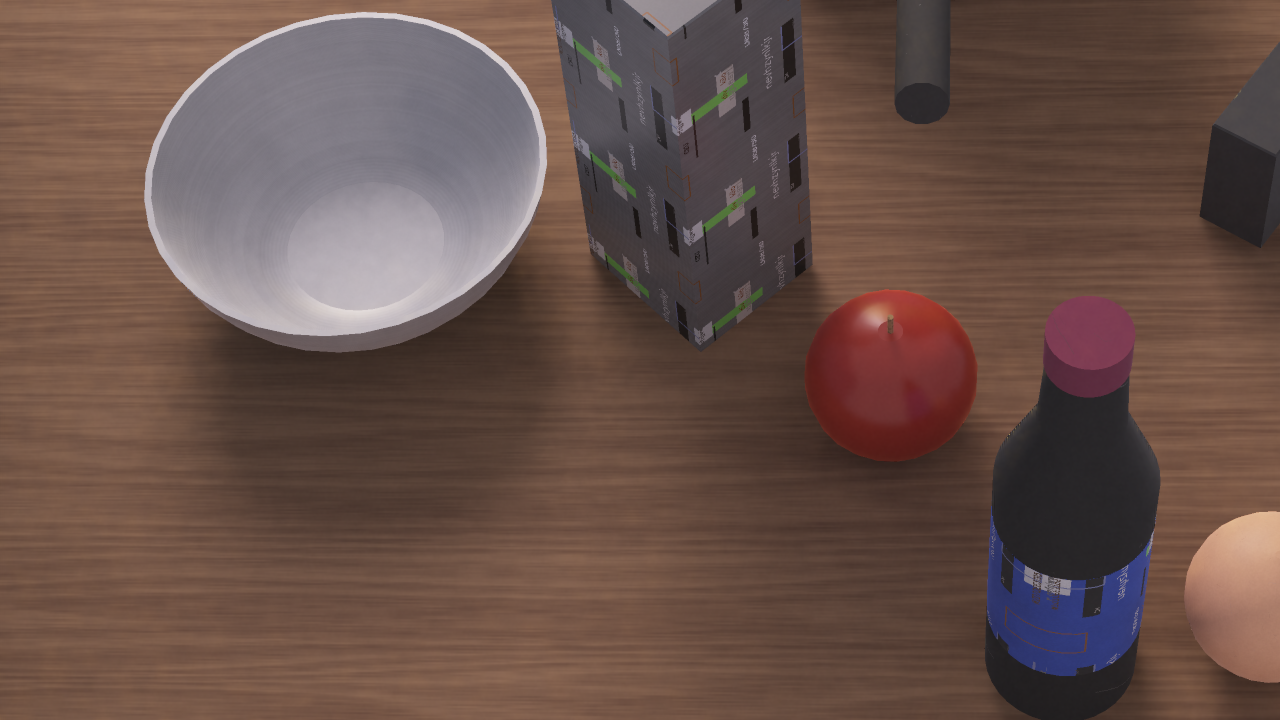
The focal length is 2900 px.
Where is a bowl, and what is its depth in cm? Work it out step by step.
Position in the image: (347, 180)
Opposite edges: (145, 182), (543, 182)
Size in pixels = 543 - 145 = 398 px
True size ~ 17.2 cm
Depth = focal length * true size / size in pixels = 2900 * 17.2 / 398 = 125.3 cm
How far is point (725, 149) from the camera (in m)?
1.16
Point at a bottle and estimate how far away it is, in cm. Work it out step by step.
Position in the image: (1072, 525)
Opposite edges: (991, 503), (1155, 513)
Size in pixels = sqrt((1155 - 991)**2 + (513 - 503)**2) = 164 px
True size ~ 5.8 cm
Depth = focal length * true size / size in pixels = 2900 * 5.8 / 164 = 102.6 cm
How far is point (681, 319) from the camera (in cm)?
124.9
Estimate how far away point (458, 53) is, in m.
1.29
